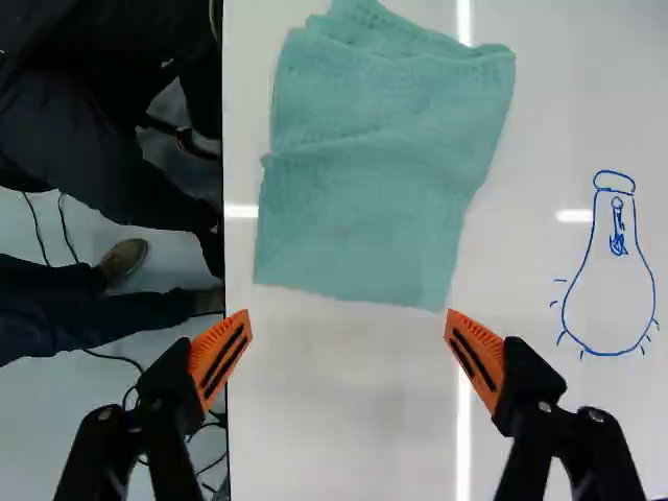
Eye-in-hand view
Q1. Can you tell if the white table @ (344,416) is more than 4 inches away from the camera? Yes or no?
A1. yes

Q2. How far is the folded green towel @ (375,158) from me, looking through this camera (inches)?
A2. 7.4 inches

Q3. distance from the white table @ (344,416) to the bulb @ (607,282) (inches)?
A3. 10.4 inches

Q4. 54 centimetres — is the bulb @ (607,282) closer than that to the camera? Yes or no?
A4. yes

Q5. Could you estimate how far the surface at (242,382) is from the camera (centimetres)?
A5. 21.6 centimetres

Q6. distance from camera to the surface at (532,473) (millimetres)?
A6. 80 millimetres

